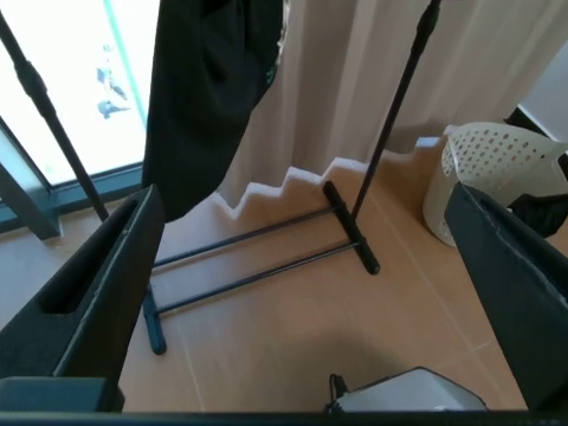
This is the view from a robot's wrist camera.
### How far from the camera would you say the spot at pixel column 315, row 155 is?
It's about 1.43 m away.

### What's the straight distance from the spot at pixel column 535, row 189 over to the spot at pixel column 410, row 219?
About 0.43 m, straight-line.

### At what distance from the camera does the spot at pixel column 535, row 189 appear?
I'd say 1.35 m.

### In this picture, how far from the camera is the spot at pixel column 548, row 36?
About 1.42 m from the camera.

